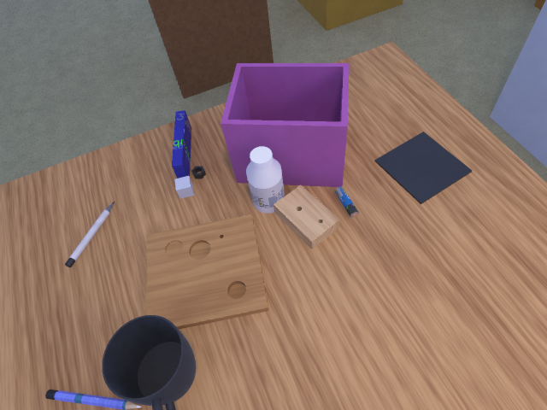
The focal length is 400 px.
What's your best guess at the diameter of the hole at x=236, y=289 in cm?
2.5 cm
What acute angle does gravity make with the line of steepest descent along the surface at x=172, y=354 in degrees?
90°
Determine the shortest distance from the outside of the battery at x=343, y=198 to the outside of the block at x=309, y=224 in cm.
2.2 cm
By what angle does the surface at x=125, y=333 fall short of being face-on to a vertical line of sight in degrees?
89°
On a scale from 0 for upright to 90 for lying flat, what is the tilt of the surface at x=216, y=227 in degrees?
90°
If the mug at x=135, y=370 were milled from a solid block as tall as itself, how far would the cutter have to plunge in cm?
7.8 cm
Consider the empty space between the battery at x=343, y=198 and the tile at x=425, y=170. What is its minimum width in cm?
7.7 cm
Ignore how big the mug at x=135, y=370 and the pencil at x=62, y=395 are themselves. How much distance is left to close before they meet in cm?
0.8 cm
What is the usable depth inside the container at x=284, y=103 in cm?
12.3 cm
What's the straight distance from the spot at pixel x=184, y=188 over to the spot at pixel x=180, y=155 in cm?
5.3 cm
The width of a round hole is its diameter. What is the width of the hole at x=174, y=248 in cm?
2.6 cm
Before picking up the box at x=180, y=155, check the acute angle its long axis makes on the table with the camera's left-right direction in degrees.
85°
